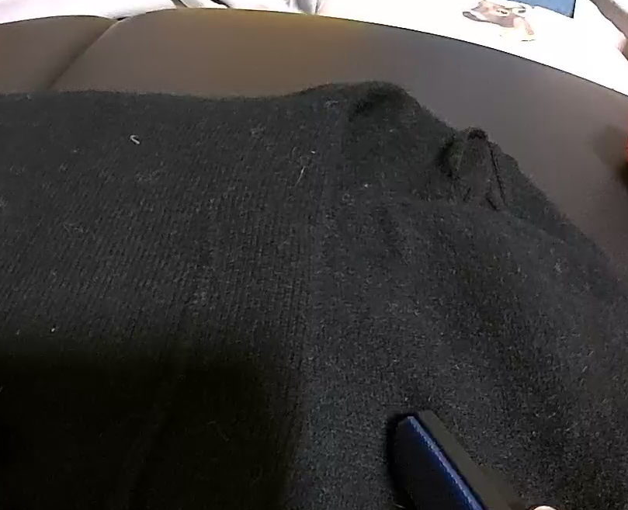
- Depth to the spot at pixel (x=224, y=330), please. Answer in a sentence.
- I'd say 11.7 cm.
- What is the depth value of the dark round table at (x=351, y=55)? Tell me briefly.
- Roughly 27.3 cm from the viewpoint.
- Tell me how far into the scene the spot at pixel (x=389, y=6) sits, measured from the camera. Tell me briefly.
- Around 54.6 cm.
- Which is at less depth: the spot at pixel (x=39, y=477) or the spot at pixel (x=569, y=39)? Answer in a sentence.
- The spot at pixel (x=39, y=477) sits closer.
